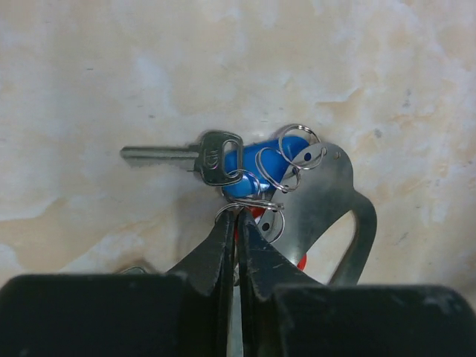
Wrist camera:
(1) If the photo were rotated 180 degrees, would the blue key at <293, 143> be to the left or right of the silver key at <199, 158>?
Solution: left
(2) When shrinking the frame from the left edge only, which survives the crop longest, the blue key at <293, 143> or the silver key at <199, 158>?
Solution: the blue key
